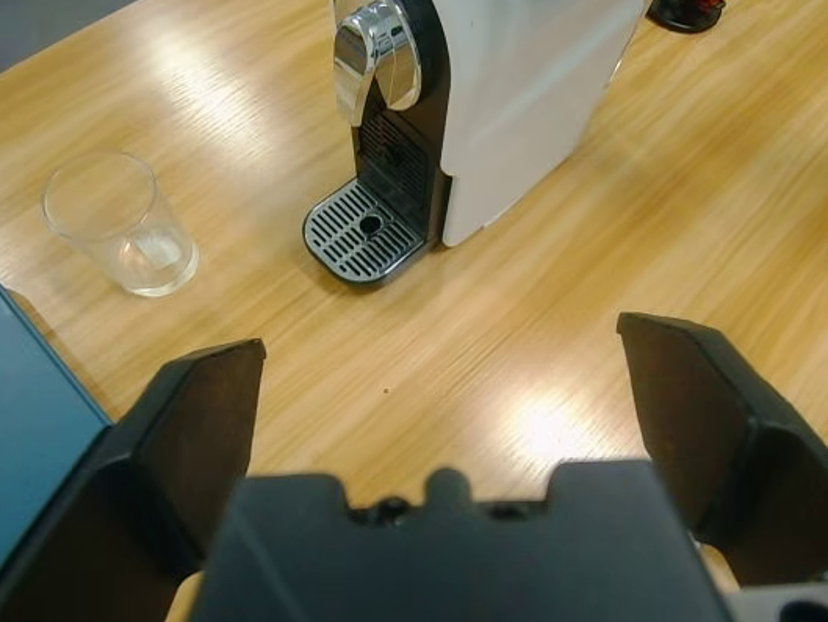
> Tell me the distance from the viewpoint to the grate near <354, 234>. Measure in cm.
37.9 centimetres
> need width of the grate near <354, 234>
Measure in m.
0.083 metres
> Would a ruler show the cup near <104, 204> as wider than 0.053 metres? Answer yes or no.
Yes
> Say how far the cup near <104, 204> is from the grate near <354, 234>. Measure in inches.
7.3 inches
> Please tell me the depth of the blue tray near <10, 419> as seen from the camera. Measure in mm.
333 millimetres
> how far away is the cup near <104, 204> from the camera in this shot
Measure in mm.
345 millimetres
